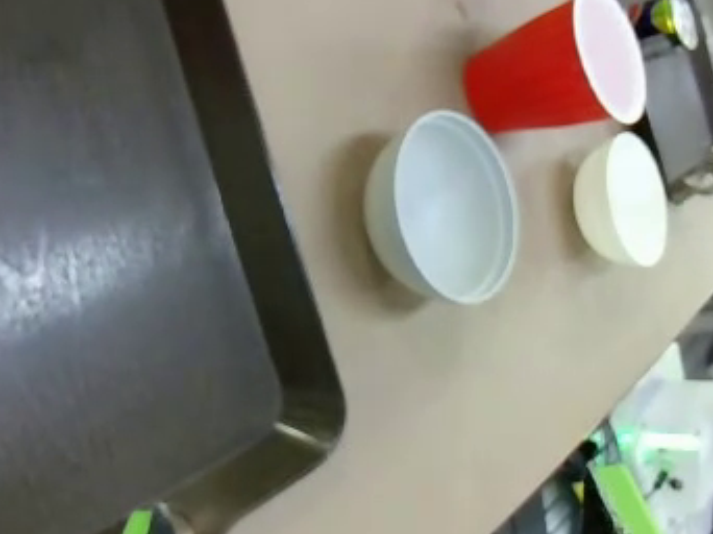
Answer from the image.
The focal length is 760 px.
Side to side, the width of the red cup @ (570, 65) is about 77 mm.
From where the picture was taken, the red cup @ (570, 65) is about 449 mm away.
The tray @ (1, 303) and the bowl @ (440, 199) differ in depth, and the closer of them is the tray.
